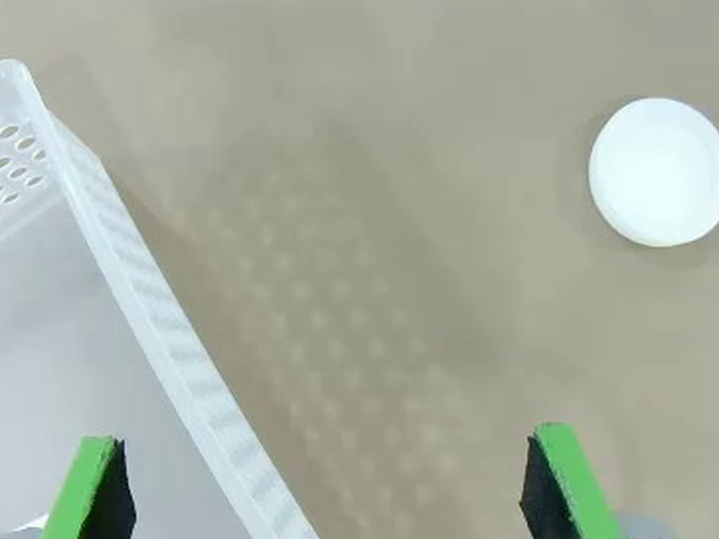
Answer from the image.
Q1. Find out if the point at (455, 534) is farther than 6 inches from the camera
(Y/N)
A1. Y.

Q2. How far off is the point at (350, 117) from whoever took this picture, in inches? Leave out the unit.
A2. 10.3

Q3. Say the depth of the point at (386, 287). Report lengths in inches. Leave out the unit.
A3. 10.0

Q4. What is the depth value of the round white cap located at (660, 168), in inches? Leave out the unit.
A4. 9.6

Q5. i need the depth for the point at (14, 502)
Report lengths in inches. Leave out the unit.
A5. 10.1

